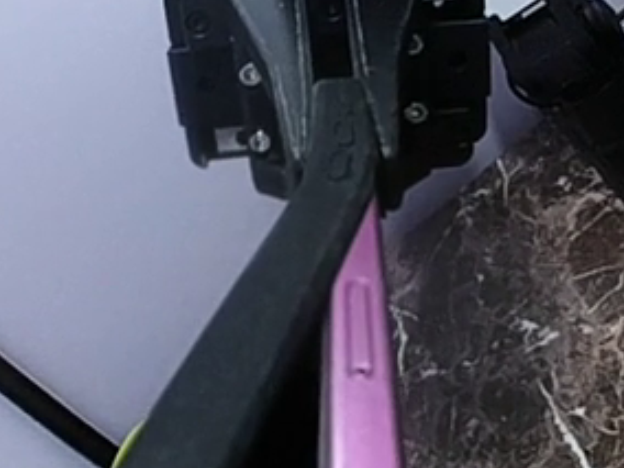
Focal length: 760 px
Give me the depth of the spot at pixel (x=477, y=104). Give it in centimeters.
23.6 centimeters
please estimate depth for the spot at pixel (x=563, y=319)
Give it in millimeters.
498 millimeters
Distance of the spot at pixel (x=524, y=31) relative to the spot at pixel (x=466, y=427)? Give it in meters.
0.281 meters
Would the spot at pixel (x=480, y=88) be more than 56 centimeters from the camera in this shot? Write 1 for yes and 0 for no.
0
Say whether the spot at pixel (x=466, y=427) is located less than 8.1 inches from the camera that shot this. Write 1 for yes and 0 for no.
0
